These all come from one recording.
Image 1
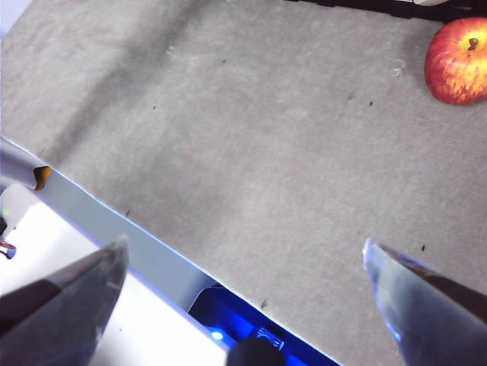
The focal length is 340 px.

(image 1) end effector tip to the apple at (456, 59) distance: 0.287 m
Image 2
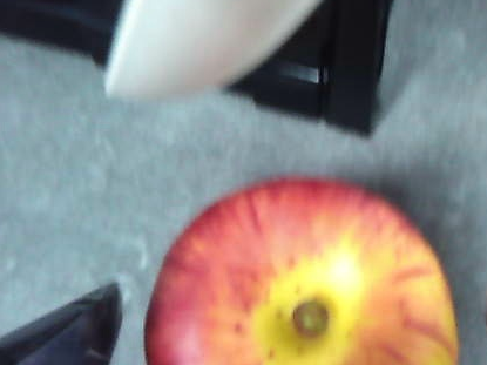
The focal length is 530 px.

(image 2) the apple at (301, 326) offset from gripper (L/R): left: 0.001 m
